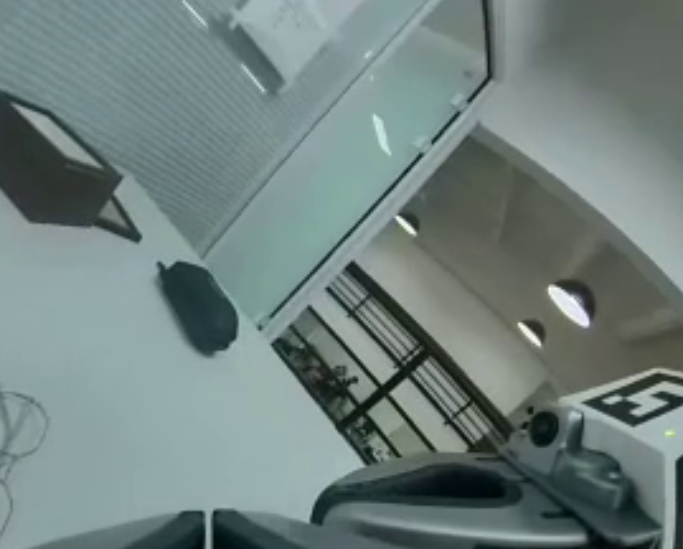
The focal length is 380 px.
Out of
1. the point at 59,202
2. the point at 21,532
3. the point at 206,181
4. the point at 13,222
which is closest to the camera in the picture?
the point at 21,532

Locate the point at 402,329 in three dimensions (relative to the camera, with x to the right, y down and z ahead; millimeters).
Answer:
(399, 345, 2561)

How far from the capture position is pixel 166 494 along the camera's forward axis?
0.770ft

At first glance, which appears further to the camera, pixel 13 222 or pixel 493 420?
pixel 493 420

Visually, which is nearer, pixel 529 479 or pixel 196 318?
pixel 529 479

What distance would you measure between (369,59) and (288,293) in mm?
1390

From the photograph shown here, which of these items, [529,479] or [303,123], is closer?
[529,479]

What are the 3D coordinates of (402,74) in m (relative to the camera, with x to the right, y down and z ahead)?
(0.309, -0.893, 1.748)

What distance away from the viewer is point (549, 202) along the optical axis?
12.707ft

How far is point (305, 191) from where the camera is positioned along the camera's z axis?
5.880 ft

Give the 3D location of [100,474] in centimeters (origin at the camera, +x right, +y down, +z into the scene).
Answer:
(-15.4, 13.5, 19.9)

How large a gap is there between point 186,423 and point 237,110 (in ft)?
3.458

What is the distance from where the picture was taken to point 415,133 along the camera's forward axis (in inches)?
85.95

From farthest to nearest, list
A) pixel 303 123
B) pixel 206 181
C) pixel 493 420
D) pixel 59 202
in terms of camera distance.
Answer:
pixel 493 420, pixel 303 123, pixel 206 181, pixel 59 202

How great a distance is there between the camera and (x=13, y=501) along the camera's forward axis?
0.435 feet

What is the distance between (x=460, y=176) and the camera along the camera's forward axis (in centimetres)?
452.8

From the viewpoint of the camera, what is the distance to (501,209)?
14.678 feet

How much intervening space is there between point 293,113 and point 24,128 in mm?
1048

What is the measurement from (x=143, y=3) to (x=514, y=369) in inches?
213.10

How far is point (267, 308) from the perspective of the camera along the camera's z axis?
2317mm

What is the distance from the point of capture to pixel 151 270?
0.537 meters

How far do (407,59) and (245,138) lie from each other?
0.925m

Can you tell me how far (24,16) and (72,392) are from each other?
2.646 ft
